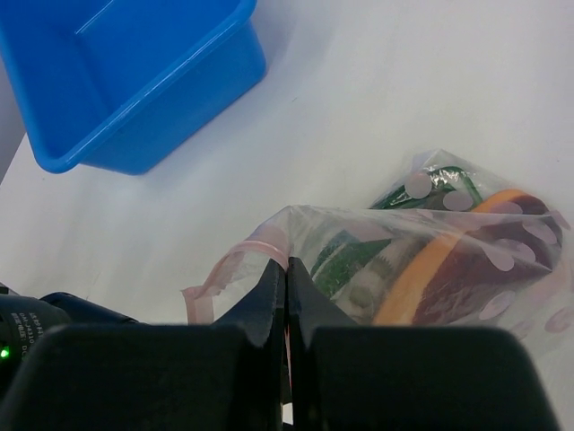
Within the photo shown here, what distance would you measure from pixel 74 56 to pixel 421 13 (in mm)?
538

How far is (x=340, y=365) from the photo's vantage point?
0.031 meters

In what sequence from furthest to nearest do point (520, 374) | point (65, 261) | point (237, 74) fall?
point (65, 261) → point (237, 74) → point (520, 374)

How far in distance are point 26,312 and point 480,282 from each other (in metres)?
0.317

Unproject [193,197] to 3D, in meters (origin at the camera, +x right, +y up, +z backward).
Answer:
(-0.128, 0.028, -0.462)

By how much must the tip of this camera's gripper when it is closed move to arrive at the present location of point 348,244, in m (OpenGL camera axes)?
(0.055, -0.004, -0.173)

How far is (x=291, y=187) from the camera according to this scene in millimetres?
422

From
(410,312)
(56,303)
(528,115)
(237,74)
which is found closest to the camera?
(56,303)

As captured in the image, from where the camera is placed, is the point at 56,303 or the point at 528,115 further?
the point at 528,115

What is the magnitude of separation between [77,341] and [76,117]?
1.769ft

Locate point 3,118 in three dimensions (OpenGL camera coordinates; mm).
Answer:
(-500, 175, -604)

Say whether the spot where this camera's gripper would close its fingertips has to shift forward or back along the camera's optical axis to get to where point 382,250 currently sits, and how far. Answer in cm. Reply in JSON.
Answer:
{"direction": "forward", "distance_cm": 16.2}

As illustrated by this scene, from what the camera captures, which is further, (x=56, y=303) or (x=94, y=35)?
(x=94, y=35)

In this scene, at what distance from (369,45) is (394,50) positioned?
0.032 metres

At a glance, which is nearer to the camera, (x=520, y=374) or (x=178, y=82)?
(x=520, y=374)

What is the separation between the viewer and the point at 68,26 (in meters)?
0.601

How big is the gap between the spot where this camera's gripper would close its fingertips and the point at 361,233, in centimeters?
18.5

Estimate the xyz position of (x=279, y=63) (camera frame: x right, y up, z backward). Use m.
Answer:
(-0.015, 0.208, -0.466)

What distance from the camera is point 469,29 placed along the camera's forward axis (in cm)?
39.6

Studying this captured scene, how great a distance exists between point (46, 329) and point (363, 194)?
317mm

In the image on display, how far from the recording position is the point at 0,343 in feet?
0.417

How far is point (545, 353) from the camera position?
311 millimetres

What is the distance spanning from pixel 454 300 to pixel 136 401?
0.317 meters

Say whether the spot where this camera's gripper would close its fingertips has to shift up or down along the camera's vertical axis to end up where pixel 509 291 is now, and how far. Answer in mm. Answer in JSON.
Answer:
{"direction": "down", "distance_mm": 45}

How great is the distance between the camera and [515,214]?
1.046ft

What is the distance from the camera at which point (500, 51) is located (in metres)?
0.380

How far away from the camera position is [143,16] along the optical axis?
1.867 ft
